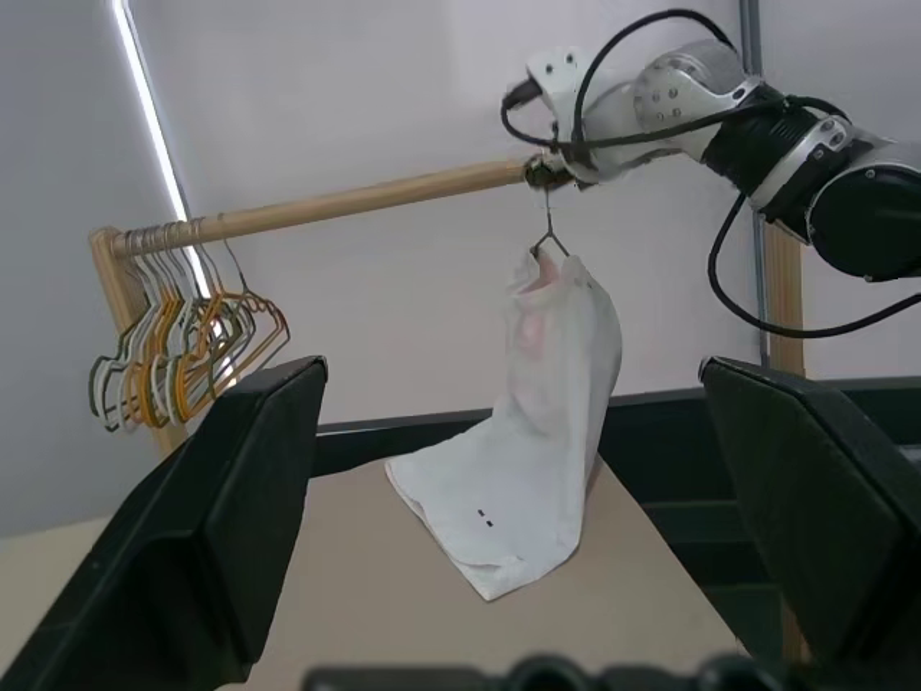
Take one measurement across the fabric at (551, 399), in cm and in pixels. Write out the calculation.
Physical size ≈ 28.6 cm
Endpoints: (448, 554), (613, 307)
Size in pixels = √((613 − 448)² + (554 − 307)²) = 297 px
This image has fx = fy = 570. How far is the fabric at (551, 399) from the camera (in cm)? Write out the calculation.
Distance = focal length × physical size ÷ size in pixels = 570 × 28.6 ÷ 297 = 54.9 cm
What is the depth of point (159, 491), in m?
0.064
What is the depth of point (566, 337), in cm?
56.9
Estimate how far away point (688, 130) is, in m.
0.346
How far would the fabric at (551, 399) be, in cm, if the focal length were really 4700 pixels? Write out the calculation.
Distance = focal length × physical size ÷ size in pixels = 4700 × 28.6 ÷ 297 = 452.6 cm
